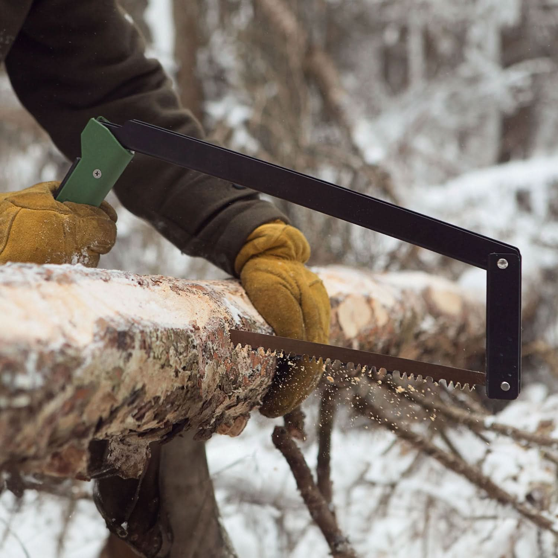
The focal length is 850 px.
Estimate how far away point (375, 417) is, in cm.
109.8
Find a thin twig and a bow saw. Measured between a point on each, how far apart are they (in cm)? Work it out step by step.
Thin twig: pixel (326, 443), depth ≈ 112.1 cm
Bow saw: pixel (339, 205), depth ≈ 98.3 cm
Difference across the image ≈ 30.2 cm
Depth difference = 112.1 - 98.3 = 13.8 cm
Total distance = √(difference across the image² + depth difference²) = √(30.2² + 13.8²) = 33.2 cm
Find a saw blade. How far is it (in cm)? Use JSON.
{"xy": [361, 358], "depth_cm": 102.6}
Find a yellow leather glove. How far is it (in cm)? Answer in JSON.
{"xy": [285, 306], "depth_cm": 110.4}
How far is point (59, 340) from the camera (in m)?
0.79
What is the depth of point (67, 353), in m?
0.79
